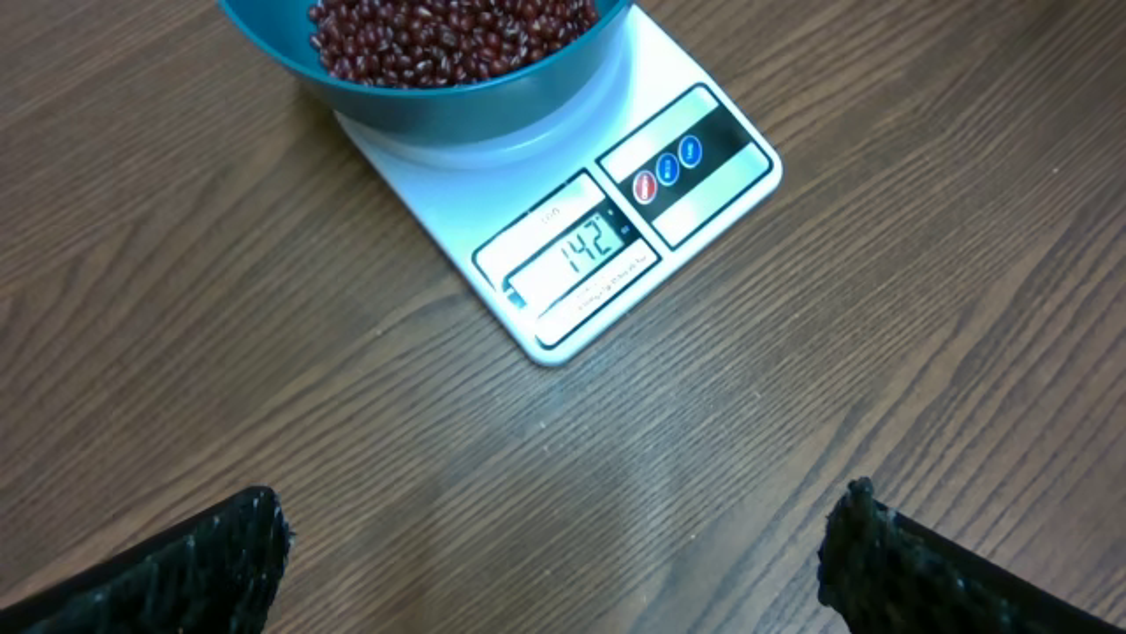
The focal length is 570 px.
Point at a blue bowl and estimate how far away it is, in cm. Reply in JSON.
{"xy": [463, 113], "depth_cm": 19.8}
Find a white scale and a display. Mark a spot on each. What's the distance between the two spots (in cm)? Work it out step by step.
White scale: at (569, 208), depth ≈ 26.0 cm
Display: at (588, 245), depth ≈ 25.8 cm
Difference across the image ≈ 1.9 cm
Depth difference = 26.0 - 25.8 = 0.2 cm
Total distance = √(difference across the image² + depth difference²) = √(1.9² + 0.2²) = 1.9 cm
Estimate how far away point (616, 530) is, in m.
0.245
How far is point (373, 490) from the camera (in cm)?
24.9
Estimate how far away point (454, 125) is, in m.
0.211
